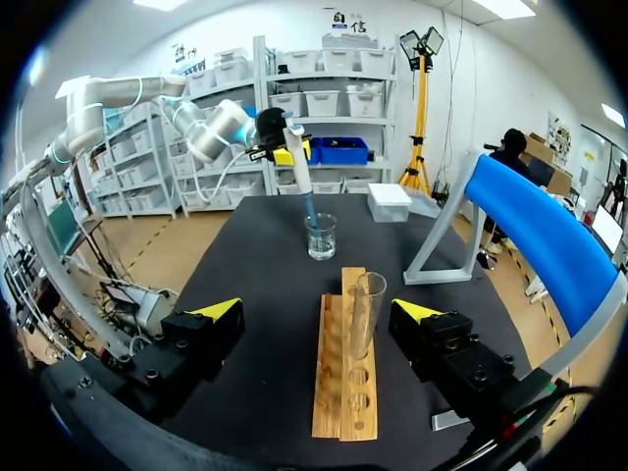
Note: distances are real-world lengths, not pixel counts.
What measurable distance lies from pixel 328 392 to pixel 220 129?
57.7cm

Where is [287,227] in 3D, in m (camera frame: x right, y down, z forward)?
(-0.082, -0.006, 0.560)

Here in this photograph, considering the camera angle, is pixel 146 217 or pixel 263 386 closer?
pixel 263 386

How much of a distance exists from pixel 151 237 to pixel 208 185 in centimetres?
96.2

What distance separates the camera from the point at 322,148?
1.66 metres

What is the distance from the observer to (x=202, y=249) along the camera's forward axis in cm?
168.2

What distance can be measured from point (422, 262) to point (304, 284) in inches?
8.98

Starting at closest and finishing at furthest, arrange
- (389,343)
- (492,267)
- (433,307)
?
(389,343) < (433,307) < (492,267)

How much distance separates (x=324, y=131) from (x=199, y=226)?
5.682 ft

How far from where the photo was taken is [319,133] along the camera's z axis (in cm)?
215.9

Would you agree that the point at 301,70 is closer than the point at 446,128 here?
Yes

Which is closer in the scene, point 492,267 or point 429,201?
point 429,201

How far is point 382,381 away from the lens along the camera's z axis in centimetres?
22.4

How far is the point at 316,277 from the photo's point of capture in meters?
0.41

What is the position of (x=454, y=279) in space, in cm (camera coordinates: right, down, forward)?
(28.6, 10.4, 35.6)

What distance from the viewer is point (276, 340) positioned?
11.51 inches

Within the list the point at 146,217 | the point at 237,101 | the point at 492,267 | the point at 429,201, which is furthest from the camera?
the point at 146,217

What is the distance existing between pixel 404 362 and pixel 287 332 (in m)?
0.19

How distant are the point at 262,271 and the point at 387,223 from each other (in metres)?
0.35

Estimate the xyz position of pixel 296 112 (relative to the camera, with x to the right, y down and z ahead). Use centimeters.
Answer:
(-18.6, -102.1, 159.9)

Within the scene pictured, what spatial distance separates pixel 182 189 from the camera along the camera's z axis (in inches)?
81.37

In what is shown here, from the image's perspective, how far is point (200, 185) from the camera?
6.800 feet

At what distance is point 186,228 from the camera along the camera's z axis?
198.6cm
